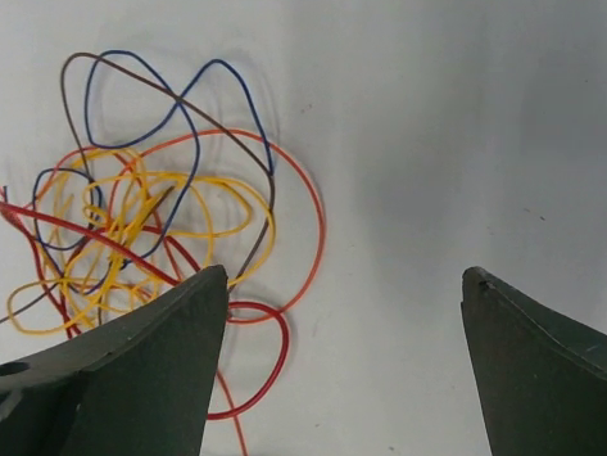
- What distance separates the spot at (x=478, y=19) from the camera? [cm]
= 17.1
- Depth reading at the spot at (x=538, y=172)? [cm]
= 17.0
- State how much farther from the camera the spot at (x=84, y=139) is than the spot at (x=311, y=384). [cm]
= 5.7
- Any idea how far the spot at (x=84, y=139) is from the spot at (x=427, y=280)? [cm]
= 21.9
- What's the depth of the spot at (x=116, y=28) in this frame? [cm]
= 27.2
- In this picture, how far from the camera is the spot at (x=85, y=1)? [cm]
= 28.1
